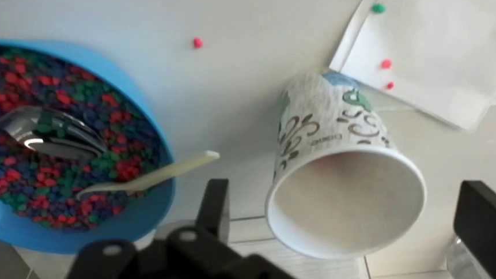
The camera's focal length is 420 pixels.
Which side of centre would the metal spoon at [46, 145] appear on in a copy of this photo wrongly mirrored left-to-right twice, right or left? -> left
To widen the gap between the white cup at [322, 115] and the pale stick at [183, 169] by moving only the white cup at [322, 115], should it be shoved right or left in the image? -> right
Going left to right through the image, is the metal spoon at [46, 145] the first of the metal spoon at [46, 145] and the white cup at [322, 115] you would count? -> yes
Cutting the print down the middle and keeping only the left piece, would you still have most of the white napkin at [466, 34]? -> no
